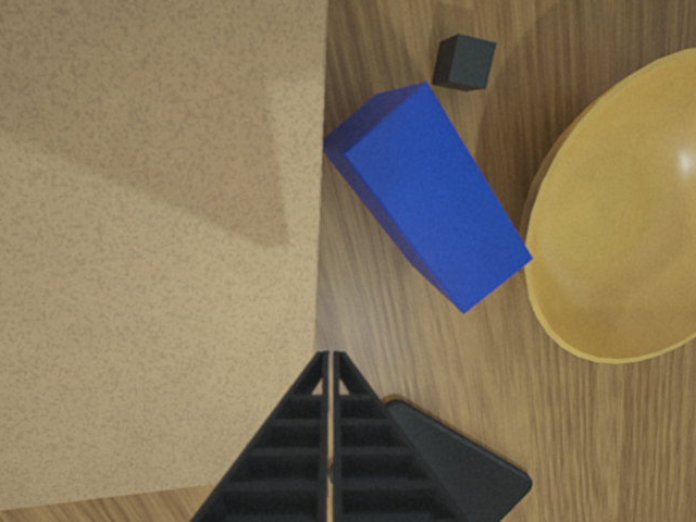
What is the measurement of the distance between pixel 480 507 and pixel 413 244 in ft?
0.829

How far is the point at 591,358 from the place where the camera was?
0.713ft

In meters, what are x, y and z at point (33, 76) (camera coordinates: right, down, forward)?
(-0.083, -0.049, 0.102)

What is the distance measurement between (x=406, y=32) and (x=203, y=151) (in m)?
0.124

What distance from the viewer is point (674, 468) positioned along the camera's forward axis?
348mm

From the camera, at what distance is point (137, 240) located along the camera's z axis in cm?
12.1

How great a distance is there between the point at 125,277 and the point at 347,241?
0.115m

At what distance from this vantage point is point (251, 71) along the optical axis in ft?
0.370

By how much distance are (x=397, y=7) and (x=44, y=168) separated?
0.520 feet

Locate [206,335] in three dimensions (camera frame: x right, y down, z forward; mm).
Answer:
(-50, 26, 136)

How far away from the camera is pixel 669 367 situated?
0.992ft

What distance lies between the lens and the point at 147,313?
0.425ft

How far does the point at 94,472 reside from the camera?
145 mm

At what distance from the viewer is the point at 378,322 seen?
23.5 centimetres
